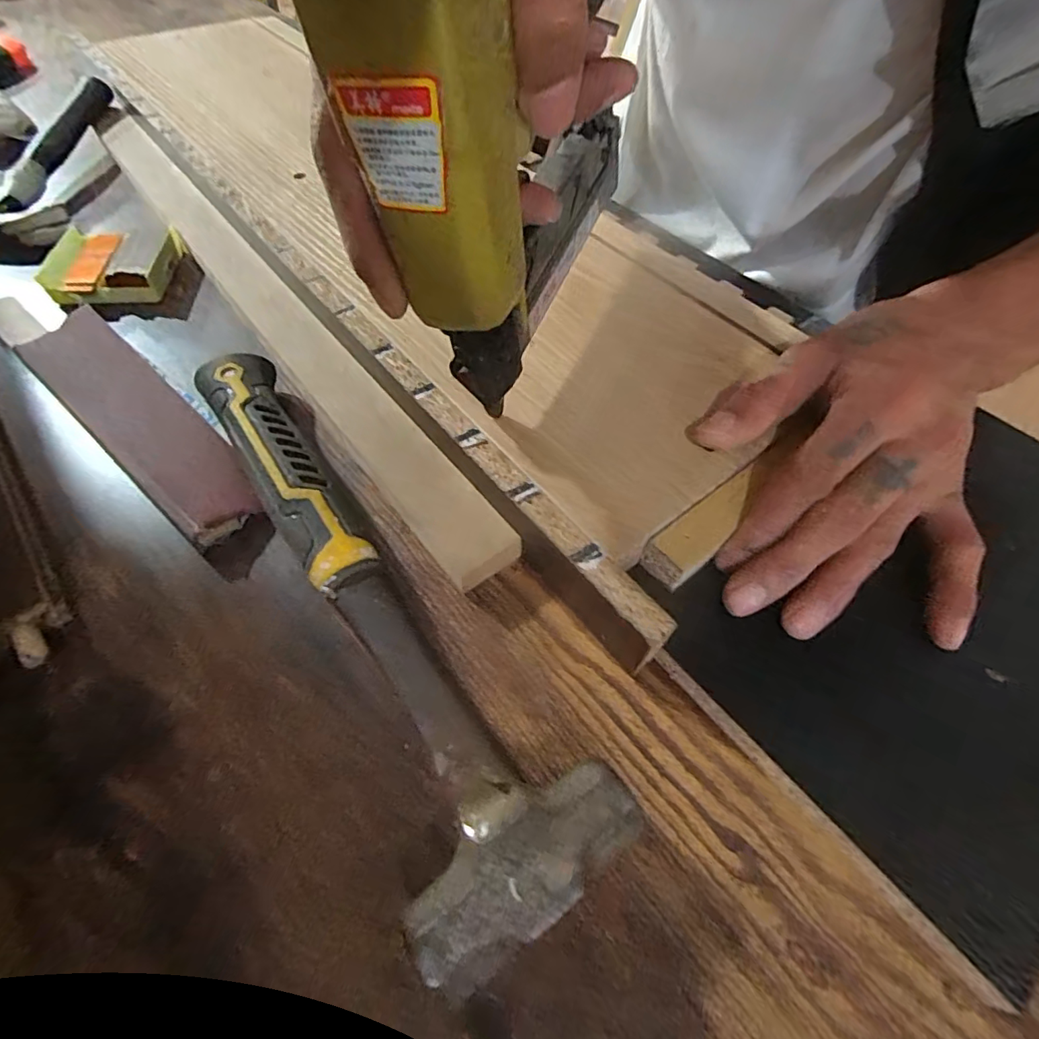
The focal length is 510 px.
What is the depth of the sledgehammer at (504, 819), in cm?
20.1
